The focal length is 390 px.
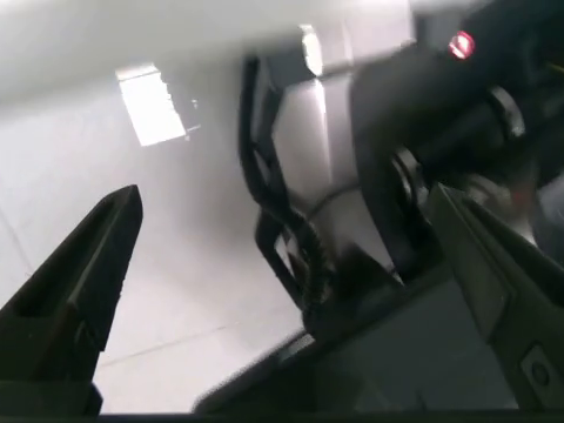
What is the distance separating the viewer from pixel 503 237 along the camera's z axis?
10.2 centimetres

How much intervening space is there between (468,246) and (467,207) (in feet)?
0.04

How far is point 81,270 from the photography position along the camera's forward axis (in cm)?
9.1

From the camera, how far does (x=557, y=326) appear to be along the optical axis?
0.08m

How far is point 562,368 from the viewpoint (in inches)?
2.99

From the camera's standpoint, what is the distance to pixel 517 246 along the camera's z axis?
0.10m

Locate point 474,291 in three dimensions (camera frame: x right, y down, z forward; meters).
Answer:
(0.052, 0.022, 0.105)

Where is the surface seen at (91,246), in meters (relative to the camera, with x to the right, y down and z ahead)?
(-0.050, 0.009, 0.097)

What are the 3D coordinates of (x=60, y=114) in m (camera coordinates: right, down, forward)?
(-0.290, -0.127, 0.480)

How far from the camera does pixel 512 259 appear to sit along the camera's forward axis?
0.10 meters

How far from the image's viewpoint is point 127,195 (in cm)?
11.8

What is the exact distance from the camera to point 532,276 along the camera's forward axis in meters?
0.09

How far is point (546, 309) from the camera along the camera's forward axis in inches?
3.19
